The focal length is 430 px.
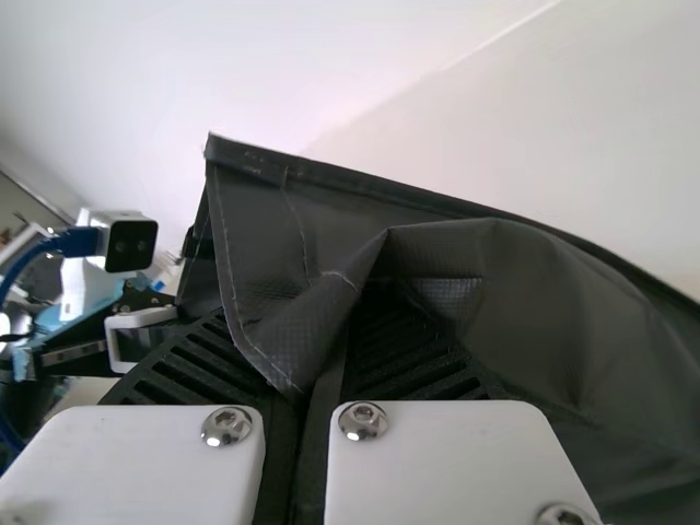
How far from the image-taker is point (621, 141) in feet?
1.61

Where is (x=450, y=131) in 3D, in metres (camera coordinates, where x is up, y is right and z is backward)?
(0.193, 0.147, -0.637)

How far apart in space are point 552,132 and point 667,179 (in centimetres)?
13.7

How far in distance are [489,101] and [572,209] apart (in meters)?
0.18

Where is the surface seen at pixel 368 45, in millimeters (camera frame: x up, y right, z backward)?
(331, 26, -655)

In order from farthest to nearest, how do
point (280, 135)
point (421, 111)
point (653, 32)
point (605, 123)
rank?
point (280, 135) > point (421, 111) > point (605, 123) > point (653, 32)

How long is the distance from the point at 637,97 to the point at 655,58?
41 millimetres

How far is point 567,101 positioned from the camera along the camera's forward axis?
0.51 meters

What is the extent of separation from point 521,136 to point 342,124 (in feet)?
1.08

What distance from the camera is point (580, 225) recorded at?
23.31 inches

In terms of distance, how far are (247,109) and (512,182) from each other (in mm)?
595

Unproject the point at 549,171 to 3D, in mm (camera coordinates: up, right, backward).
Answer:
(119, 262, -563)

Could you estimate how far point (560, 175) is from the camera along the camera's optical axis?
556 mm

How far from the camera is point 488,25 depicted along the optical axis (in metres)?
0.53

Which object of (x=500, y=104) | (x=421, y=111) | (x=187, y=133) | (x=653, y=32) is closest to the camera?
(x=653, y=32)

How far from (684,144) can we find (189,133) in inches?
42.37

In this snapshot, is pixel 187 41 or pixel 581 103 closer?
pixel 581 103

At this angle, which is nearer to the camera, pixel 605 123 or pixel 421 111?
pixel 605 123

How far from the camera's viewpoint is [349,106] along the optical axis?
0.74 m

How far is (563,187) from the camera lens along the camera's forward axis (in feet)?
1.85

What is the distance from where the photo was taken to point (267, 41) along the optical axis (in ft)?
2.57

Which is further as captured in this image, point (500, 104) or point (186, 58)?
point (186, 58)

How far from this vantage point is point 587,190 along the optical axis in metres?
0.55
